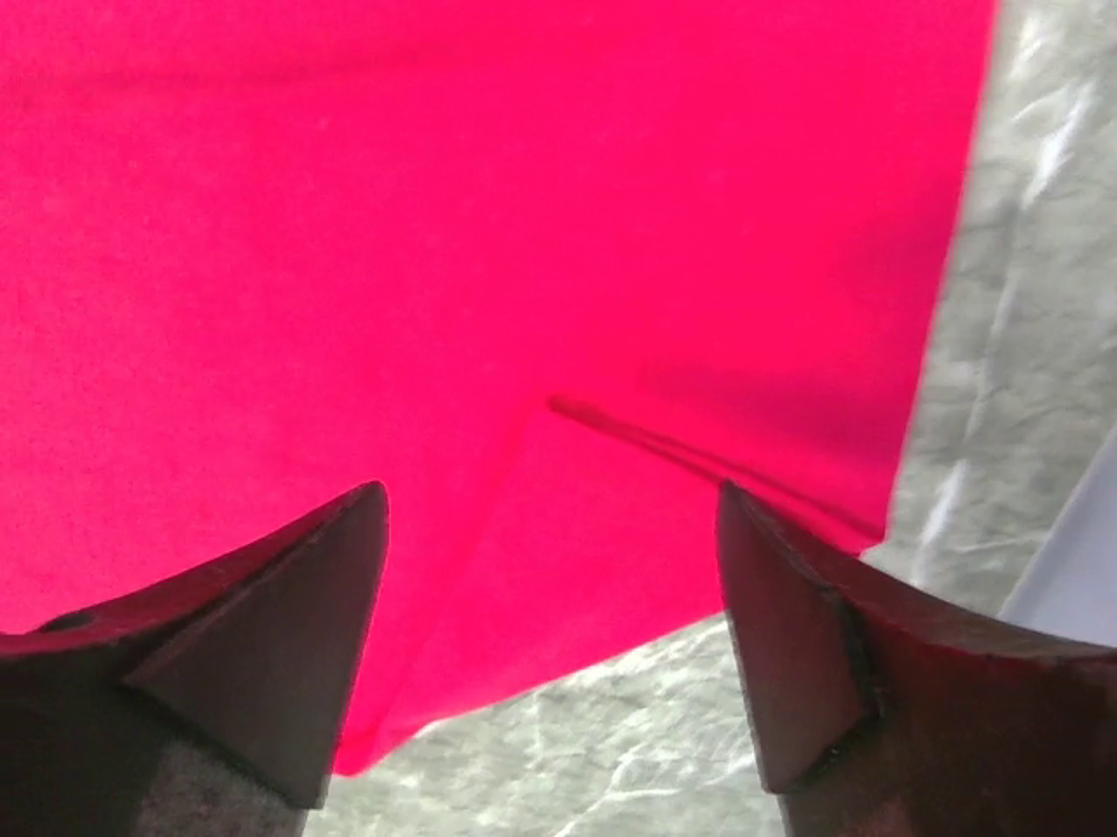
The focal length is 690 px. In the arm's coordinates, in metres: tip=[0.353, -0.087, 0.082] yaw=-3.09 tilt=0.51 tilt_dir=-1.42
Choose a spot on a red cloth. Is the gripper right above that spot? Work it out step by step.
Red cloth: pixel (510, 260)
Going straight down, the gripper lands at: (569, 394)
Offset right in the image ≈ -0.017 m
Offset up in the image ≈ 0.041 m
Image right, in the arm's axes = (cos(yaw), sin(yaw)) = (cos(-3.09), sin(-3.09)) = (-0.999, -0.052)
Image up, in the arm's axes = (-sin(yaw), cos(yaw)) = (0.052, -0.999)
Move = offset right * image right + offset up * image up = -0.017 * (-0.999, -0.052) + 0.041 * (0.052, -0.999) = (0.019, -0.040) m
New position = tip + move = (0.353, -0.087) + (0.019, -0.040) = (0.372, -0.127) m
Distance to move = sqrt(0.019^2 + (-0.040)^2) = 0.044 m
Lined up (within 0.02 m)? 0.044 >= 0.02, so no
